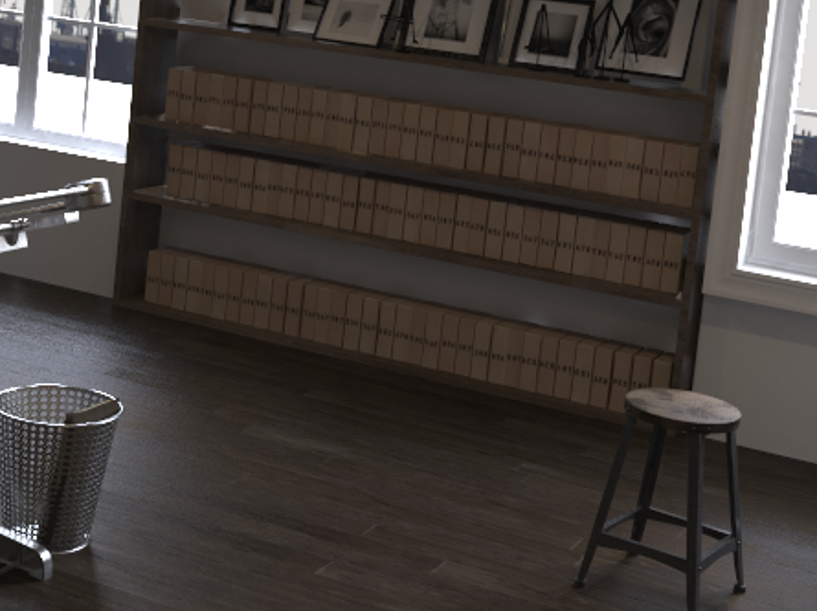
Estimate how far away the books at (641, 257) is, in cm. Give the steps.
Endpoints: (645, 228), (639, 286)
True span ≈ 21.8 cm
Apparent span = sqrt((645 - 639)^2 + (286 - 228)^2) = 58 px
Focal length ≈ 1630 px
Distance = focal length * true span / apparent span = 1630 * 21.8 / 58 = 612.7 cm
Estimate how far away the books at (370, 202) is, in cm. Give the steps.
Endpoints: (373, 178), (368, 234)
True span ≈ 22.7 cm
Apparent span = sqrt((373 - 368)^2 + (234 - 178)^2) = 56 px
Distance = focal length * true span / apparent span = 1630 * 22.7 / 56 = 660.7 cm
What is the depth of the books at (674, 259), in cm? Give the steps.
Endpoints: (676, 231), (669, 293)
True span ≈ 23.0 cm
Apparent span = sqrt((676 - 669)^2 + (293 - 231)^2) = 62 px
Distance = focal length * true span / apparent span = 1630 * 23.0 / 62 = 604.7 cm
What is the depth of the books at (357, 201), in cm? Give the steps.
Endpoints: (362, 177), (356, 232)
True span ≈ 22.4 cm
Apparent span = sqrt((362 - 356)^2 + (232 - 177)^2) = 55 px
Distance = focal length * true span / apparent span = 1630 * 22.4 / 55 = 663.9 cm
